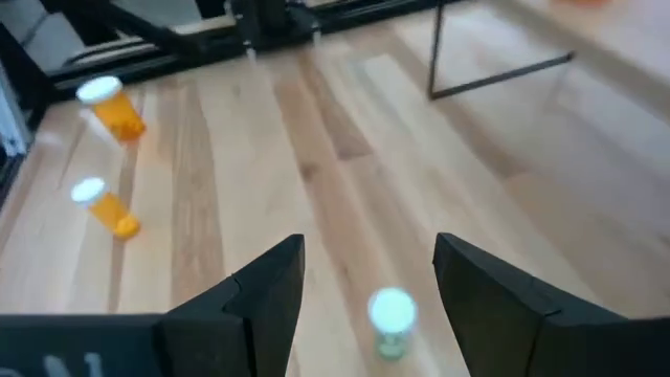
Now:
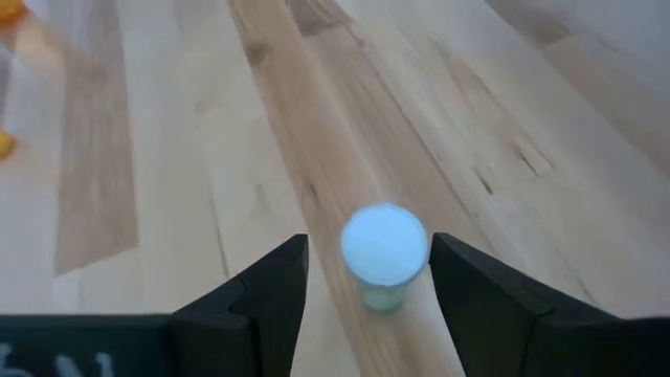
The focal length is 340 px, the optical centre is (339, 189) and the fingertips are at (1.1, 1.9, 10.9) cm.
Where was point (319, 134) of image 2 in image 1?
[351, 234]
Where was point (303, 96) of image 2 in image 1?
[339, 206]
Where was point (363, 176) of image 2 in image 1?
[379, 265]
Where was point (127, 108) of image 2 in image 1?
[217, 207]
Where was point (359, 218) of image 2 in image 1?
[376, 296]
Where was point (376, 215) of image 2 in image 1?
[387, 295]
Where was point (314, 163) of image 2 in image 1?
[347, 254]
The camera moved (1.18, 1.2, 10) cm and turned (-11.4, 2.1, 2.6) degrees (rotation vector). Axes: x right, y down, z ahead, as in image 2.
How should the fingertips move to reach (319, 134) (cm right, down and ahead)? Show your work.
In image 1: (351, 234)
Lens distortion: small
Corrected for the turn = (351, 234) rotated by (11.4, -2.1, -2.6) degrees = (339, 166)
Disparity in y = 166 - 134 = 32 px
Pixels from centre = 166 - 189 = -23 px
Depth = (focal length * move down - pixels from centre * move ahead) / disparity = (340 * 1.2 - (-23) * 10) / 32 = (408 - (-230)) / 32 = 638 / 32 = 19.9 cm
Right of the camera = (x - centre x) * depth / focal length = (319 - 339) * 19.9 / 340 = -1.2 cm
Down from the camera = (y - centre y) * depth / focal length = (134 - 189) * 19.9 / 340 = -3.2 cm
Offset = (right, down, depth) - fingertips = (-1.2, -3.2, 19.9) - (1.1, 1.9, 10.9) = (-2.3, -5.1, 9.0) cm
Is that point where the fingertips would close? no
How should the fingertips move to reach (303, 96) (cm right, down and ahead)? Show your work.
In image 1: (339, 206)
Lens distortion: small
Corrected for the turn = (339, 206) rotated by (11.4, -2.1, -2.6) degrees = (326, 138)
Disparity in y = 138 - 96 = 42 px
Pixels from centre = 138 - 189 = -51 px
Depth = (focal length * move down - pixels from centre * move ahead) / disparity = (340 * 1.2 - (-51) * 10) / 42 = (408 - (-510)) / 42 = 918 / 42 = 21.9 cm
Right of the camera = (x - centre x) * depth / focal length = (303 - 339) * 21.9 / 340 = -2.3 cm
Down from the camera = (y - centre y) * depth / focal length = (96 - 189) * 21.9 / 340 = -6.0 cm
Offset = (right, down, depth) - fingertips = (-2.3, -6.0, 21.9) - (1.1, 1.9, 10.9) = (-3.4, -7.9, 11.0) cm
Is that point where the fingertips would close? no
